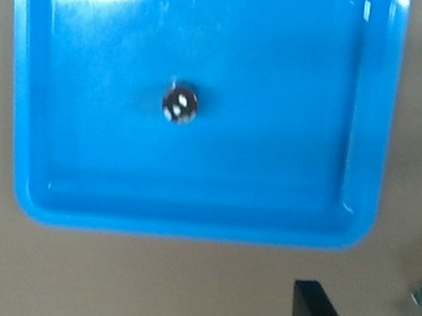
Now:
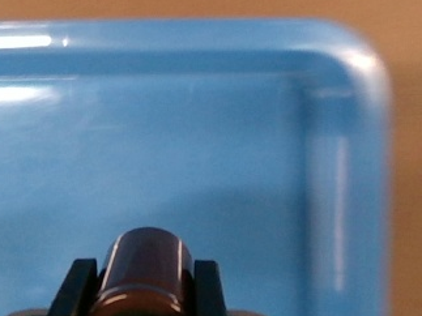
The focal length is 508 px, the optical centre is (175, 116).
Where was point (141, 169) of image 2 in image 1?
[267, 30]
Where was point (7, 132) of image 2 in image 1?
[195, 2]
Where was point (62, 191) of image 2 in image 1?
[221, 38]
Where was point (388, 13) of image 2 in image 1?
out of view
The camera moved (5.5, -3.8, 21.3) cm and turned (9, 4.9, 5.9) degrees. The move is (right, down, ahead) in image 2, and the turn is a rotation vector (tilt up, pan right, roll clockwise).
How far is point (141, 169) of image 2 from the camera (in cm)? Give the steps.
Same point in image 1: (267, 30)
Lens distortion: small
With the camera's turn undone = (267, 30) rotated by (-9, -4.9, -5.9) degrees = (217, 104)
Parallax in x = 217 - 141 = 76 px
Pixels from centre = 217 - 175 = 42 px
Depth = (focal length * move right - pixels from centre * move ahead) / parallax = (508 * 5.5 - 42 * 21.3) / 76 = (2794 - 894.6) / 76 = 1899.4 / 76 = 25.0 cm
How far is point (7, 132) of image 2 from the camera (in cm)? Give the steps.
Same point in image 1: (195, 2)
Lens distortion: small
With the camera's turn undone = (195, 2) rotated by (-9, -4.9, -5.9) degrees = (144, 84)
Parallax in x = 144 - 7 = 137 px
Pixels from centre = 144 - 175 = -31 px
Depth = (focal length * move right - pixels from centre * move ahead) / parallax = (508 * 5.5 - (-31) * 21.3) / 137 = (2794 - (-660.3)) / 137 = 3454.3 / 137 = 25.2 cm
